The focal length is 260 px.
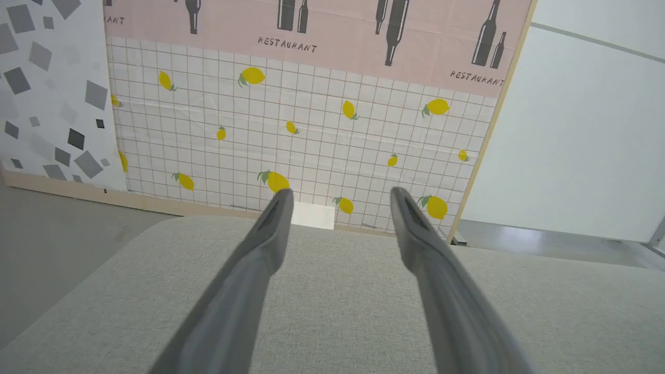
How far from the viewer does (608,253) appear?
117.1 cm

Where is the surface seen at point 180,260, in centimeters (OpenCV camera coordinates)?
(-20.2, 11.2, 33.9)

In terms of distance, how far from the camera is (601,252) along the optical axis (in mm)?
1168

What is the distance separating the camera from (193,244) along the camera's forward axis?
0.373m

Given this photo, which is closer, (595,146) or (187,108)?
(187,108)

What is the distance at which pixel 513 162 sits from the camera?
41.87 inches

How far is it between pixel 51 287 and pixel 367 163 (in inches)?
39.12

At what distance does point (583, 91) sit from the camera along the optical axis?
0.948 meters

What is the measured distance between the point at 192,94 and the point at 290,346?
2.770ft

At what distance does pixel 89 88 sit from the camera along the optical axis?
2.719ft

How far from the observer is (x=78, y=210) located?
971 millimetres

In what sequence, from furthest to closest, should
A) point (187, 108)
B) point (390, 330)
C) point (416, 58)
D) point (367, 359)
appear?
point (187, 108), point (416, 58), point (390, 330), point (367, 359)

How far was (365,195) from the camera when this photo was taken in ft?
3.128

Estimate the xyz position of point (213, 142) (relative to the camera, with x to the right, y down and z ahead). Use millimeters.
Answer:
(-411, -123, 895)

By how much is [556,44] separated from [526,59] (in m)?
0.119

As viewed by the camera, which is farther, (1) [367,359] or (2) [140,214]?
(2) [140,214]

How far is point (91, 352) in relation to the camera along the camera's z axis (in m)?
0.213

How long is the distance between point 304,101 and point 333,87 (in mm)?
105

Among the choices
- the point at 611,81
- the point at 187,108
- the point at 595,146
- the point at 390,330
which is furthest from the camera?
the point at 595,146

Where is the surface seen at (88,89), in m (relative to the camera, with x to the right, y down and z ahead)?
(-0.821, -0.297, 0.830)

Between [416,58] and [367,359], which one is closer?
[367,359]

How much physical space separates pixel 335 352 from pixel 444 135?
2.596 ft

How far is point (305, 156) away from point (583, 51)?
3.602 feet
